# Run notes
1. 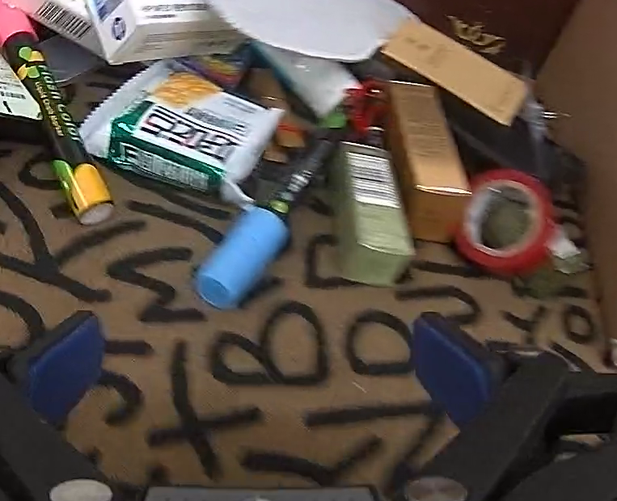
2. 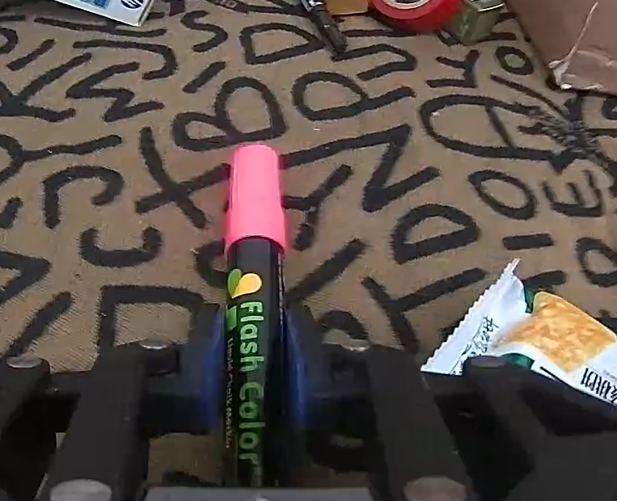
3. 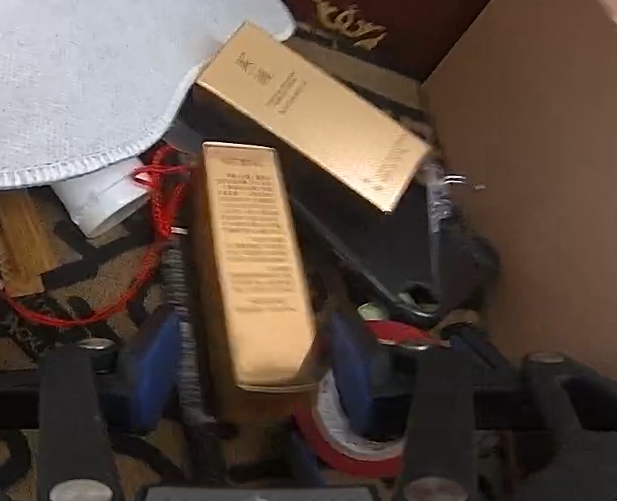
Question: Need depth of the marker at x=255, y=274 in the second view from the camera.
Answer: About 0.154 m.

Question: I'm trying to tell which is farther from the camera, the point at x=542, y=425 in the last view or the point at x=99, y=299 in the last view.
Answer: The point at x=99, y=299 in the last view, I'd say.

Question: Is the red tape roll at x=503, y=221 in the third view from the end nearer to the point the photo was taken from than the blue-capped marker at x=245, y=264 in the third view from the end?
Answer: Nope.

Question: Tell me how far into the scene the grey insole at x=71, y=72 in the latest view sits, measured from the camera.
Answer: Depth: 0.153 m.

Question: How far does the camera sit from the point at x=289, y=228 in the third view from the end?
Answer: Somewhere near 0.254 m.

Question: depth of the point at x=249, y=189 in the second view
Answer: The camera is 0.177 m from the point at x=249, y=189 in the second view.

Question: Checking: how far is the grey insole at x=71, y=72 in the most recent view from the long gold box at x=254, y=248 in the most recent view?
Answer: My estimate is 0.072 m.

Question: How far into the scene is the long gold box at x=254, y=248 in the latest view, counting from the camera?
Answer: 0.169 m from the camera.

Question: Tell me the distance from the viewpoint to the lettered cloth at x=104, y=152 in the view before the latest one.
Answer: Its depth is about 0.202 m.

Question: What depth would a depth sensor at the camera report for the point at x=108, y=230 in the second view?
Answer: It's about 0.183 m away.

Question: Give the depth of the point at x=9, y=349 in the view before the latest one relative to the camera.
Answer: It's 0.150 m away.

